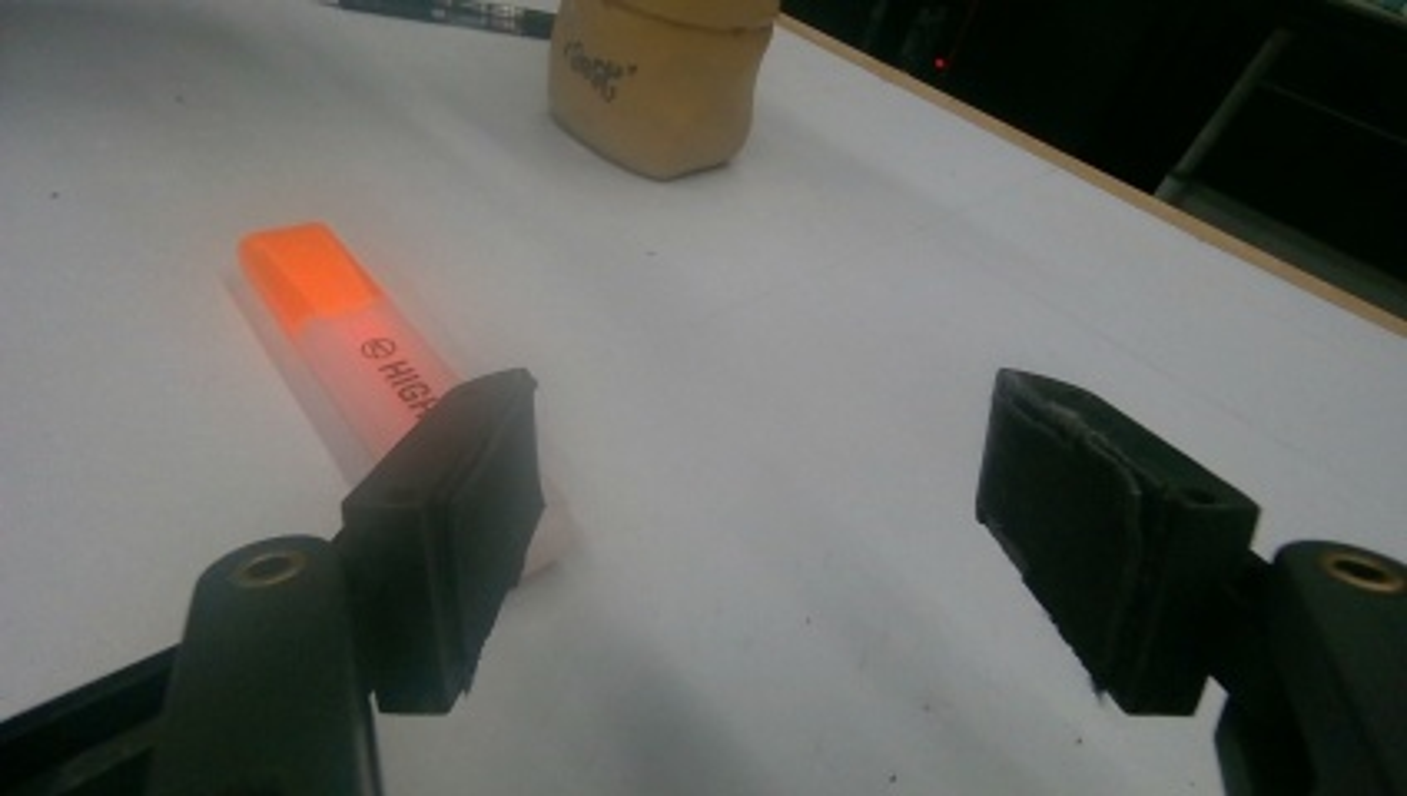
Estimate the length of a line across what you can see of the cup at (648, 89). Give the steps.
Real size: about 8.1 cm
Edges: (549, 89), (754, 89)
Size in pixels = 754 - 549 = 205 px
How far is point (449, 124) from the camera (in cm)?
27.8
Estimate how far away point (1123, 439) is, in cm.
7.6
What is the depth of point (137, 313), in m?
0.172
